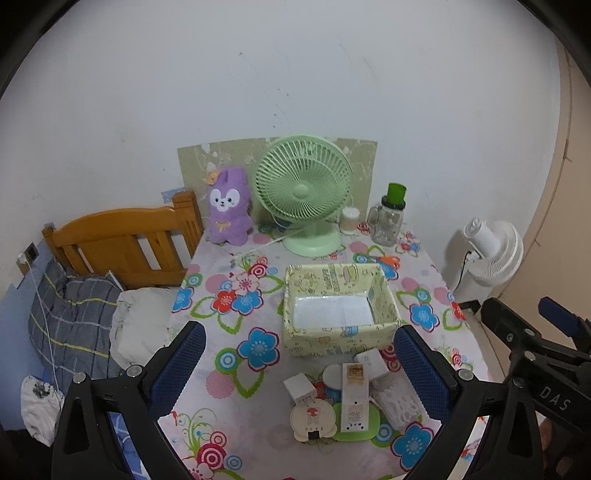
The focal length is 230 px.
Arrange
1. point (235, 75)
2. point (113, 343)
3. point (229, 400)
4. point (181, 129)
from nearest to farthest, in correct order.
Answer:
point (229, 400) < point (235, 75) < point (181, 129) < point (113, 343)

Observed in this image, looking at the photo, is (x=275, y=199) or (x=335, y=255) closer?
(x=275, y=199)

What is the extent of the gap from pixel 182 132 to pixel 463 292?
1615mm

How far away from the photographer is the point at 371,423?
28.8 centimetres

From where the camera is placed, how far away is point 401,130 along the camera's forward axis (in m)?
0.552

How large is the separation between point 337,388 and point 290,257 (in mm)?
365

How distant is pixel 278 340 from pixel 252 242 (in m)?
0.332

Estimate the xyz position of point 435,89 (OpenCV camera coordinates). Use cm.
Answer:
(41.4, -51.1, 44.8)

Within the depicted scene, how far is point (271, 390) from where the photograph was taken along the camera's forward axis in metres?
0.346

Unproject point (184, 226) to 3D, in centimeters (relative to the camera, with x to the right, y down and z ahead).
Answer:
(-37.3, -10.3, 67.2)

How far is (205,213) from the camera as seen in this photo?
69.8cm

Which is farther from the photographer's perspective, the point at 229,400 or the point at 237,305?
the point at 237,305

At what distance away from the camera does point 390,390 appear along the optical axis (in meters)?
0.331

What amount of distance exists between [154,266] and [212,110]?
651 mm

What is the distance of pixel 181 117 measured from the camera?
483mm

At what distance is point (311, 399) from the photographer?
0.318 m

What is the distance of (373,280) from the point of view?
463 millimetres

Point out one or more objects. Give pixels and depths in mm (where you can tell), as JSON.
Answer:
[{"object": "mint-green desk fan", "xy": [303, 192], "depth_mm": 447}, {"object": "clear glass jar", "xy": [388, 222]}, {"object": "small round container", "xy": [350, 220], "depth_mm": 660}, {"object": "pale yellow patterned box", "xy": [340, 314], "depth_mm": 461}, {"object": "table", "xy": [236, 369], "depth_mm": 374}, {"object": "purple plush rabbit", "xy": [227, 211], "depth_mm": 593}]
